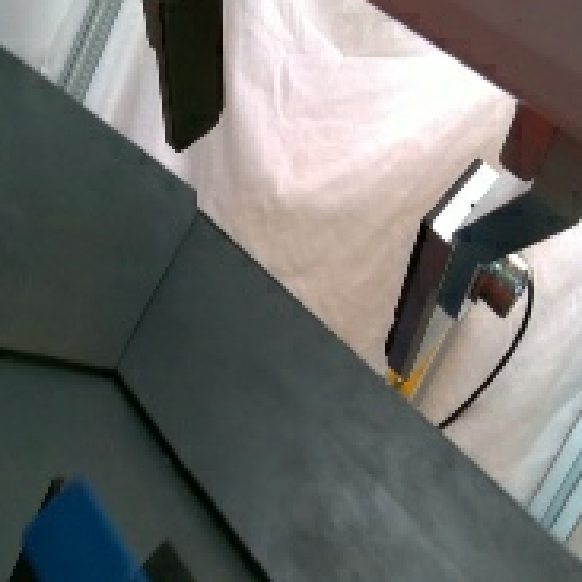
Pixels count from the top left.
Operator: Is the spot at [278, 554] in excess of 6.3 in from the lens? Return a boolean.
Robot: true
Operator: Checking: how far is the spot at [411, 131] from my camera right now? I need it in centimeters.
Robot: 66.3
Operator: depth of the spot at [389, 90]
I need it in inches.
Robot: 27.1
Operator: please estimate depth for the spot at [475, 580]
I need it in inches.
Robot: 15.8
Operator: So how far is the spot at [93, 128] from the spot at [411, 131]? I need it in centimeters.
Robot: 39.2
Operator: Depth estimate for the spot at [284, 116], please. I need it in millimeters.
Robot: 737
